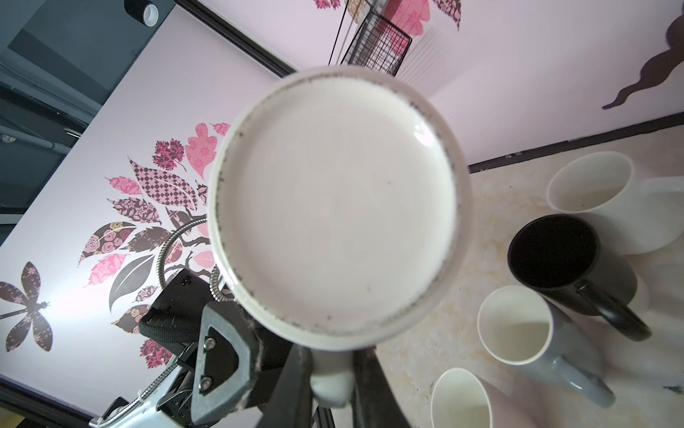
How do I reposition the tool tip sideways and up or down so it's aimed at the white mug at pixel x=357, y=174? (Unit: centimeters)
Right: 0.8 centimetres, then up: 6.5 centimetres
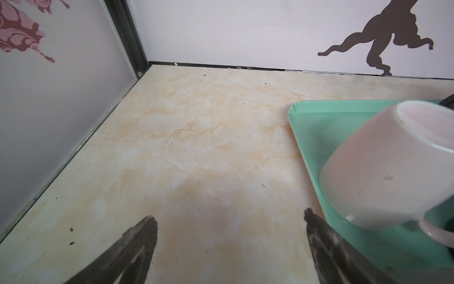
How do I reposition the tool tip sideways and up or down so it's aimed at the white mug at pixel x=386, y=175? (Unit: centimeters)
Right: 12.7 centimetres, then up: 0.3 centimetres
